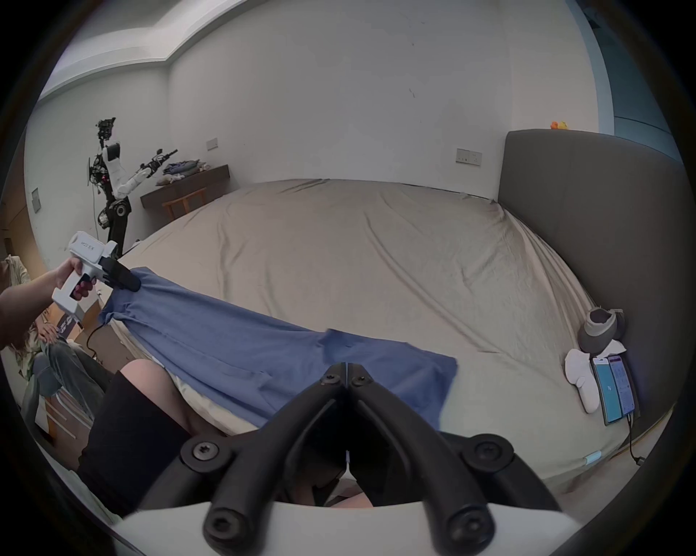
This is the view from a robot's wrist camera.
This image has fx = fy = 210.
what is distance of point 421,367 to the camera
24.5 centimeters, roughly.

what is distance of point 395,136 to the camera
111.4 centimeters, roughly.

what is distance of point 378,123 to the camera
108.7 centimeters, roughly.

